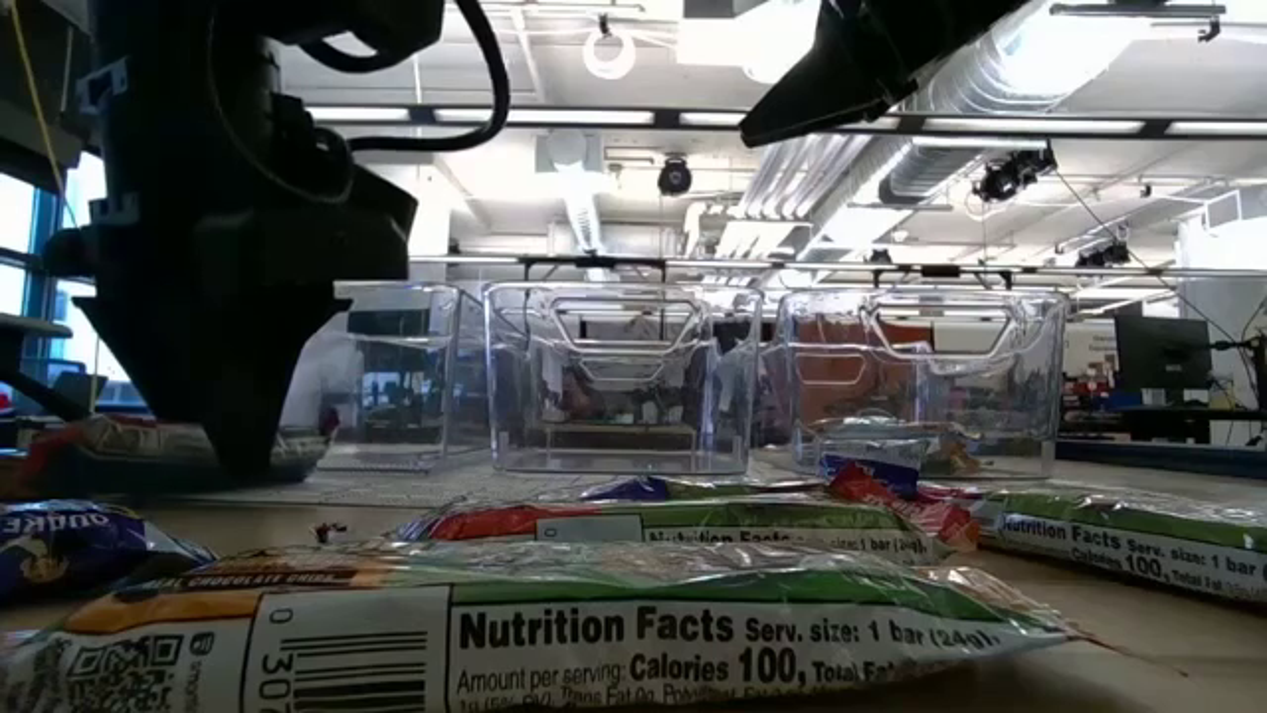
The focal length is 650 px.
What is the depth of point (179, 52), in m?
0.216
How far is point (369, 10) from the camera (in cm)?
19.8
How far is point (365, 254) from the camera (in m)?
0.201
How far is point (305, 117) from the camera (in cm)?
25.4
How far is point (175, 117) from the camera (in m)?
0.217
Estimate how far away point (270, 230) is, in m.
0.177
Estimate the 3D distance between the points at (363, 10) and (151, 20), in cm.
7.8
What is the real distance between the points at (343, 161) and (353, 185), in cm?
1.0
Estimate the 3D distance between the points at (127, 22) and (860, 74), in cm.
31.7
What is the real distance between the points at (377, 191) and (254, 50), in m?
0.065
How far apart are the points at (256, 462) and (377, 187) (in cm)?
12.2
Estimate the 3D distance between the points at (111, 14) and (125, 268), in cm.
9.1
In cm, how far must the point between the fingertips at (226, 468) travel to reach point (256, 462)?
2.5
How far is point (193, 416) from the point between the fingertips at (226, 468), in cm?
2.8
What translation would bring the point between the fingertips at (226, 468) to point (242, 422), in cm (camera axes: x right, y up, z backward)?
2.1, 2.1, 2.4
